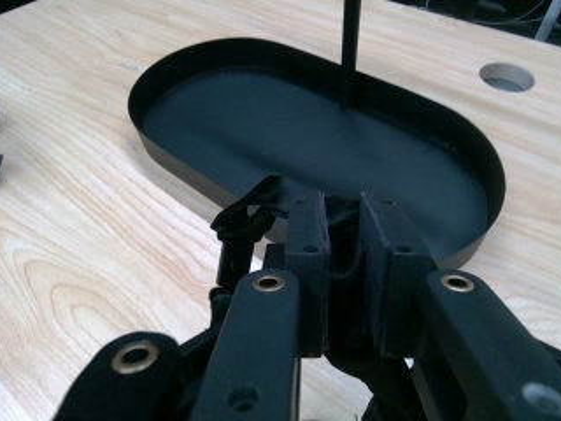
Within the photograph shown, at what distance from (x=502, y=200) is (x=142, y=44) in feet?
1.272

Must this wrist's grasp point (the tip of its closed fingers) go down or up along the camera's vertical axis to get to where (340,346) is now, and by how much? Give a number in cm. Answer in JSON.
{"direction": "down", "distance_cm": 2.5}

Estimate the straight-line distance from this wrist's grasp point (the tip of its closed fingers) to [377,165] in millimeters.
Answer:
179

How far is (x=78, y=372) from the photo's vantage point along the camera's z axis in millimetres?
206

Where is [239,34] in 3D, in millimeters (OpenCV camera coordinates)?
(-45, -195, 424)

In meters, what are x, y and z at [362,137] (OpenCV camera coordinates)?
(0.065, -0.058, 0.298)

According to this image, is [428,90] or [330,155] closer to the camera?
[330,155]

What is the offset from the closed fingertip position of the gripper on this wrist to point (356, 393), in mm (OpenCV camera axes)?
(20, 84, 74)

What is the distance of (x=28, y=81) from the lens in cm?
39.1

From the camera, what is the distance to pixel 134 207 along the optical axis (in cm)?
27.4

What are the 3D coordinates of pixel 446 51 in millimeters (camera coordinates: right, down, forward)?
(170, -162, 376)

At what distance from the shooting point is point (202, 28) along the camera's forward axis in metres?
0.437

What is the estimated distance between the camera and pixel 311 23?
1.411 feet

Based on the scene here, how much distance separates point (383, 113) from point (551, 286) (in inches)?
6.87

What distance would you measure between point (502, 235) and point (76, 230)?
281mm

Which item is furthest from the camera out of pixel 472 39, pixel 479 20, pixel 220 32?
pixel 479 20

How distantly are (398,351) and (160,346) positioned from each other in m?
0.048

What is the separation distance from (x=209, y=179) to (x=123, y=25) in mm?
317

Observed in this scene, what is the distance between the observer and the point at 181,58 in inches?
13.83

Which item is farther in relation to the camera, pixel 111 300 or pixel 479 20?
pixel 479 20

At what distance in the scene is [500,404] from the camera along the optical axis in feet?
0.144

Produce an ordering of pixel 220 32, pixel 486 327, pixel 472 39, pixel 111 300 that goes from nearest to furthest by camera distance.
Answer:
pixel 486 327
pixel 111 300
pixel 472 39
pixel 220 32

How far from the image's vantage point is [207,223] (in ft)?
0.852

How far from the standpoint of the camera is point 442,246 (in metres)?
0.229

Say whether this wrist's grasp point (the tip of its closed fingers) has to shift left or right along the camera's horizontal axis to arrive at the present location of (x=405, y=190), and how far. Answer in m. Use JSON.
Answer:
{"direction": "right", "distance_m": 0.070}

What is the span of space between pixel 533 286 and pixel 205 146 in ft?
0.808

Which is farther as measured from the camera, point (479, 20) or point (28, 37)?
point (479, 20)
